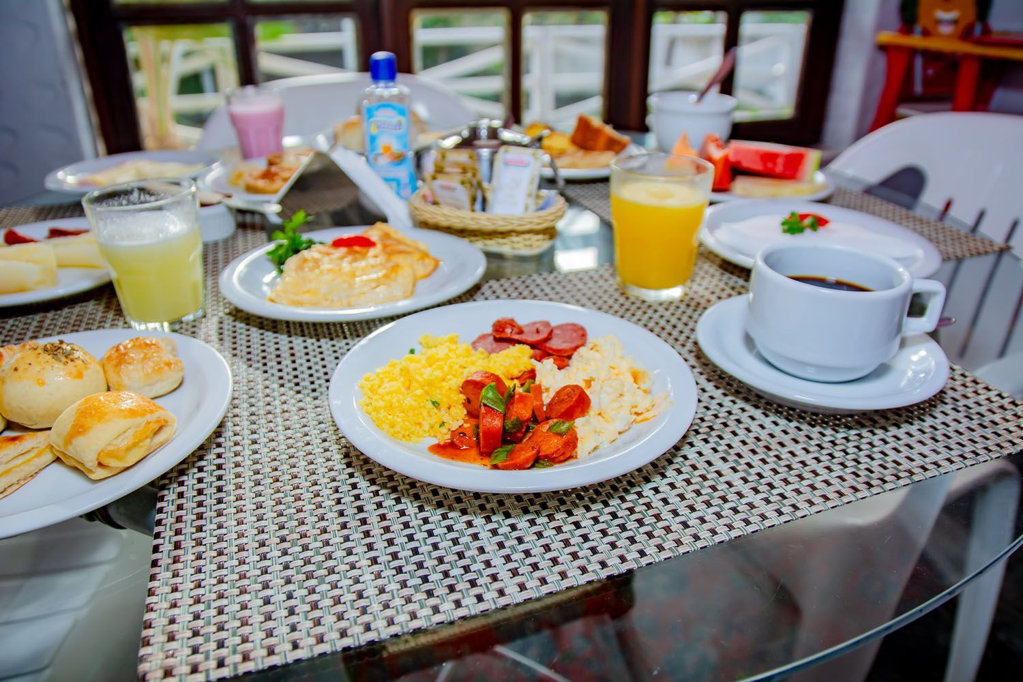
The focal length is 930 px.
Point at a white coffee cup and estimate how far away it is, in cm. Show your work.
Location: (834, 314)
Opposite edges: (750, 310), (940, 310)
Size in pixels = 940 - 750 = 190 px
Real size ≈ 11.6 cm
Depth = focal length * real size / size in pixels = 930 * 11.6 / 190 = 56.8 cm
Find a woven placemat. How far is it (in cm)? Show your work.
Location: (841, 198)
Opposite edges: (565, 189), (1006, 245)
Size in pixels = sqrt((1006 - 565)^2 + (245 - 189)^2) = 445 px
Real size ≈ 43.4 cm
Depth = focal length * real size / size in pixels = 930 * 43.4 / 445 = 90.7 cm
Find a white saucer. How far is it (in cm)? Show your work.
Location: (816, 395)
Opposite edges: (697, 342), (938, 391)
Size in pixels = sqrt((938 - 697)^2 + (391 - 342)^2) = 246 px
Real size ≈ 15.4 cm
Depth = focal length * real size / size in pixels = 930 * 15.4 / 246 = 58.2 cm
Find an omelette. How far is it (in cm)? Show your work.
Location: (355, 272)
Opposite edges: (271, 290), (435, 258)
Size in pixels = sqrt((435 - 271)^2 + (290 - 258)^2) = 167 px
Real size ≈ 12.5 cm
Depth = focal length * real size / size in pixels = 930 * 12.5 / 167 = 69.6 cm
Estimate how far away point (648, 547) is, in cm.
47.9
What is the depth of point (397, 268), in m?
0.705
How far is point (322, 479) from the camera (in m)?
0.522
